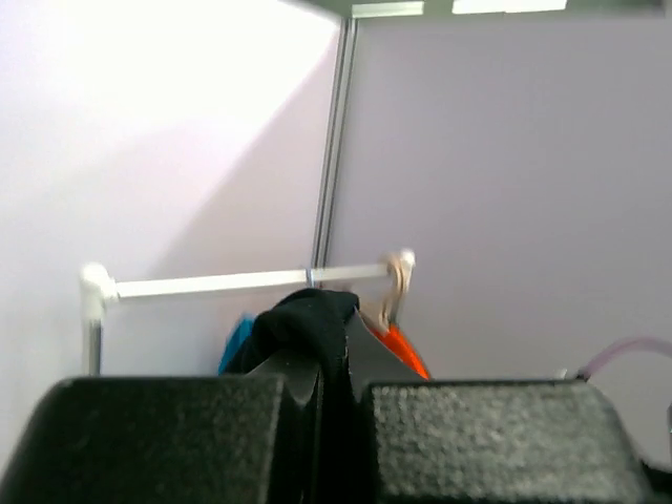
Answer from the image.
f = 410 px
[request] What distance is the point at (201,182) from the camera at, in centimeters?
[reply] about 76.1 centimeters
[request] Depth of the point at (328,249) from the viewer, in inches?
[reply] about 41.4 inches
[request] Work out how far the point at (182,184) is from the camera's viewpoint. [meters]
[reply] about 0.734 meters
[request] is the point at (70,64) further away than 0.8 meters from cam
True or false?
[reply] false
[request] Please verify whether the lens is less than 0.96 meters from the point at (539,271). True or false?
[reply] true
